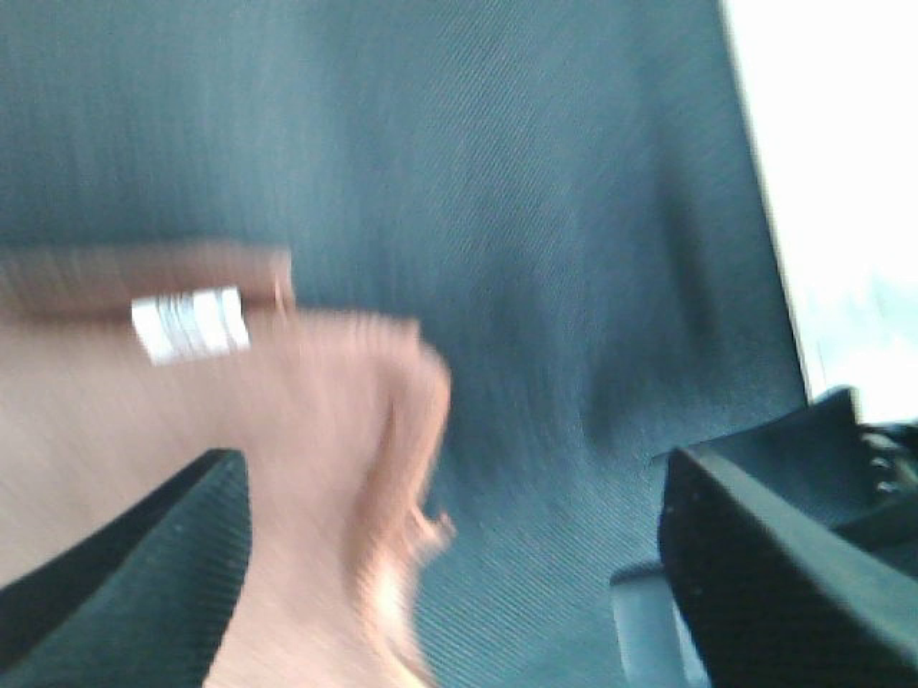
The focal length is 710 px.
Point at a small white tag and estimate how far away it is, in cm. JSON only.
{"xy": [191, 323], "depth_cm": 20.7}
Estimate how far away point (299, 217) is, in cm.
23.0
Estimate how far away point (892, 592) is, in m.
0.076
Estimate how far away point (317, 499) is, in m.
0.224
